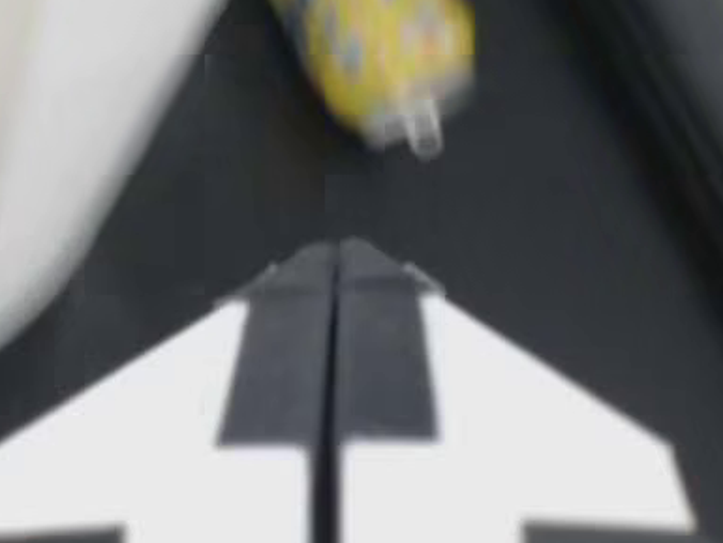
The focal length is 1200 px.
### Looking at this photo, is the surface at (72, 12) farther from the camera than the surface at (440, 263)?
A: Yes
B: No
B

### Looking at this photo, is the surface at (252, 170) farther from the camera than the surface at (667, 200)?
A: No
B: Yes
A

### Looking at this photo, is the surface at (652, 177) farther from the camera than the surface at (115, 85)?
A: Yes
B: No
A

